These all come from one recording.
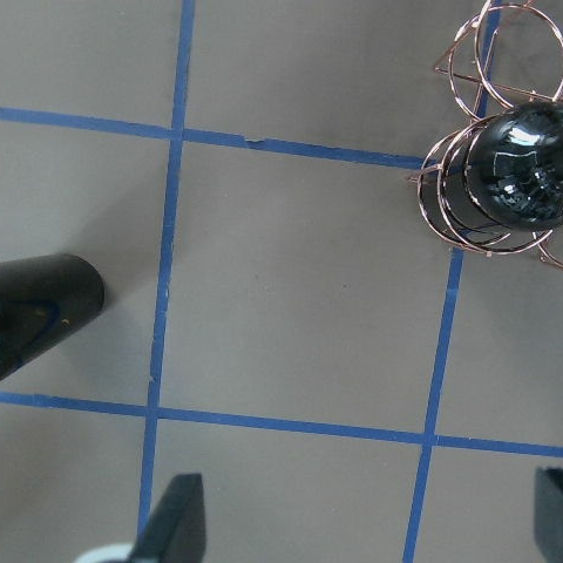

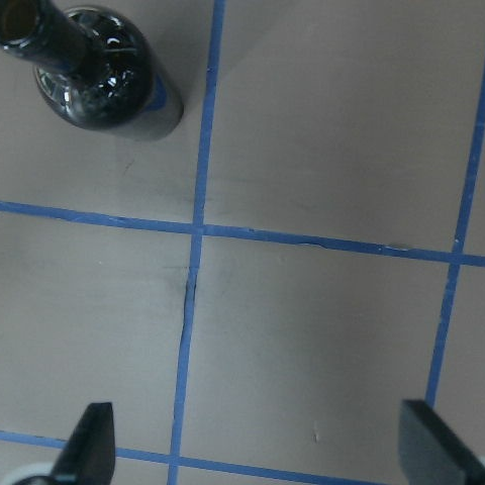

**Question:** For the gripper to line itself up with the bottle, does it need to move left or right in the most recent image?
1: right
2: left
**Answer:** 2

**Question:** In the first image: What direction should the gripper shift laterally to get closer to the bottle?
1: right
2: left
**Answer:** 1

